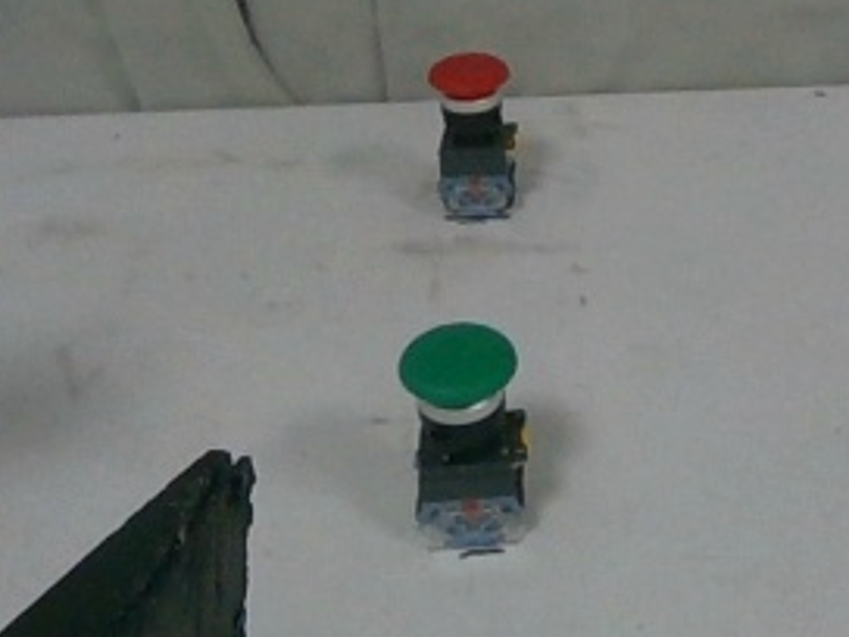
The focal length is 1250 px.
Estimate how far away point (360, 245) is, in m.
0.60
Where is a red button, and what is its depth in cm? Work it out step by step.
Pixel: (463, 76)
Endpoints: (429, 78), (510, 78)
Size in pixels = 510 - 429 = 81 px
Actual size ≈ 3.9 cm
Distance from the camera = focal length * actual size / size in pixels = 1250 * 3.9 / 81 = 60.2 cm
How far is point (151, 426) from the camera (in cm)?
49.4
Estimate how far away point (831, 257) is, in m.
0.58
